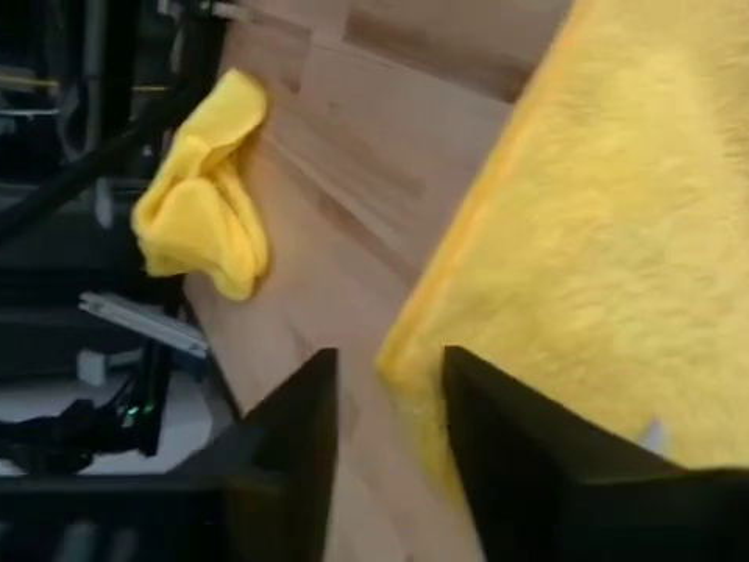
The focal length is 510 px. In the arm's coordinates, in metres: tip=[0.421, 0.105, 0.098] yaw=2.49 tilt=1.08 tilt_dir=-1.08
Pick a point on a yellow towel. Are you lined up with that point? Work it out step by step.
Yellow towel: at (198, 227)
Where the gripper would land if lowered vertically: (555, 354)
Gap right in the picture: about -0.321 m
Gap up in the picture: about 0.067 m
Picture right, in the arm's axes = (cos(yaw), sin(yaw)) = (cos(2.49), sin(2.49)) = (-0.795, 0.606)
Picture up, in the arm's axes = (-sin(yaw), cos(yaw)) = (-0.606, -0.795)
Move = gap right * picture right + gap up * picture up = -0.321 * (-0.795, 0.606) + 0.067 * (-0.606, -0.795) = (0.215, -0.248) m
Goal = tip + move = (0.421, 0.105) + (0.215, -0.248) = (0.636, -0.143) m
Distance to move = sqrt(0.215^2 + (-0.248)^2) = 0.328 m
Lined up (within 0.02 m)? 0.328 >= 0.02, so no
